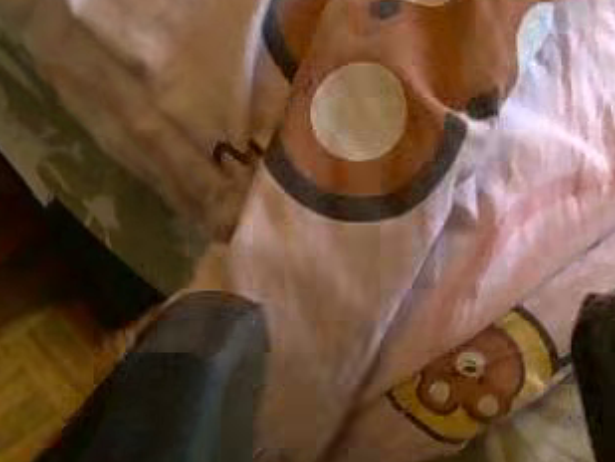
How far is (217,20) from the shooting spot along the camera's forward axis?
1.316ft

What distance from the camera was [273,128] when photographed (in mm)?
369

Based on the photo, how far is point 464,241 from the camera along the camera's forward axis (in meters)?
0.379

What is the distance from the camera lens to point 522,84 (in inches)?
16.52

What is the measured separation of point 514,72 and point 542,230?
3.23 inches

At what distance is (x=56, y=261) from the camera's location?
0.845m

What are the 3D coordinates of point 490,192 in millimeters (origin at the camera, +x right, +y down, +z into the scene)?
(88, -19, 386)

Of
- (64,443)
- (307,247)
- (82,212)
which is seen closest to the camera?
(64,443)

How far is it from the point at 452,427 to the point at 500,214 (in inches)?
4.15

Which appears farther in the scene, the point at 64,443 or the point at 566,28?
the point at 566,28

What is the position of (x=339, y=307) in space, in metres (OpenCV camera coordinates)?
(0.013, 0.035, 0.357)

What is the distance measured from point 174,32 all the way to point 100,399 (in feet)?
1.174

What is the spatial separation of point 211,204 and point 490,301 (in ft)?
0.487

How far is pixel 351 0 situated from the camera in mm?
360

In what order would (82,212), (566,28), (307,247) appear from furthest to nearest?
1. (82,212)
2. (566,28)
3. (307,247)

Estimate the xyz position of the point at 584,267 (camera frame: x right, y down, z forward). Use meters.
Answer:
(0.136, 0.018, 0.385)

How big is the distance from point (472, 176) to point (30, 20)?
248mm

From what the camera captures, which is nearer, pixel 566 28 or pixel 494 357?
pixel 494 357

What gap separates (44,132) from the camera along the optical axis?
1.902 ft

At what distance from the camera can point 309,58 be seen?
0.360 meters

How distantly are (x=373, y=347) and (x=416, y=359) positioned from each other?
23 millimetres

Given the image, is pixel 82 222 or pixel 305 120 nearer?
pixel 305 120

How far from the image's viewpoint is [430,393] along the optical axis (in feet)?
1.232
